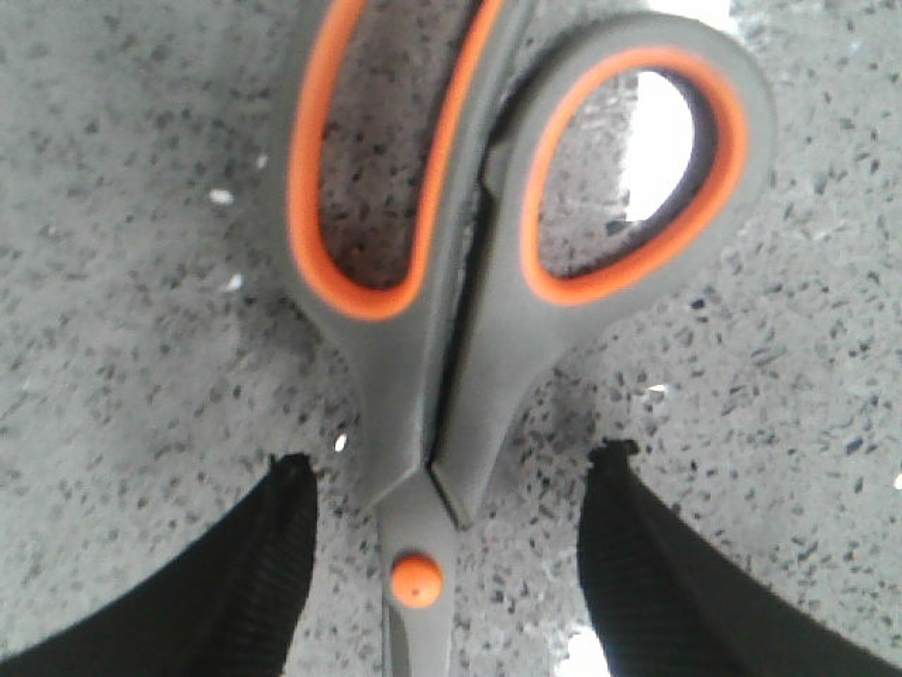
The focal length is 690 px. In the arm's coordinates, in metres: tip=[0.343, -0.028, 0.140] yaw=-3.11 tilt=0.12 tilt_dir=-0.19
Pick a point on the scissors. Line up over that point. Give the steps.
Scissors: pixel (464, 354)
Spot straight below the gripper: (458, 455)
Gap right in the picture: about 0.001 m
Gap up in the picture: about 0.021 m
Picture right, in the arm's axes = (cos(yaw), sin(yaw)) = (cos(-3.11), sin(-3.11)) = (-1.000, -0.032)
Picture up, in the arm's axes = (-sin(yaw), cos(yaw)) = (0.032, -1.000)
Move = gap right * picture right + gap up * picture up = 0.001 * (-1.000, -0.032) + 0.021 * (0.032, -1.000) = (0.000, -0.021) m
New position = tip + move = (0.343, -0.028) + (0.000, -0.021) = (0.343, -0.049) m
Distance to move = sqrt(0.000^2 + (-0.021)^2) = 0.021 m
Already lined up (within 0.02 m)? 0.021 >= 0.02, so no
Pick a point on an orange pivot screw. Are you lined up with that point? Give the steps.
Orange pivot screw: pixel (415, 580)
Spot straight below the gripper: (458, 455)
Gap right in the picture: about -0.007 m
Gap up in the picture: about -0.028 m
Picture right, in the arm's axes = (cos(yaw), sin(yaw)) = (cos(-3.11), sin(-3.11)) = (-1.000, -0.032)
Picture up, in the arm's axes = (-sin(yaw), cos(yaw)) = (0.032, -1.000)
Move = gap right * picture right + gap up * picture up = -0.007 * (-1.000, -0.032) + (-0.028) * (0.032, -1.000) = (0.006, 0.028) m
New position = tip + move = (0.343, -0.028) + (0.006, 0.028) = (0.349, 0.000) m
Distance to move = sqrt(0.006^2 + 0.028^2) = 0.029 m
Lined up (within 0.02 m)? 0.029 >= 0.02, so no
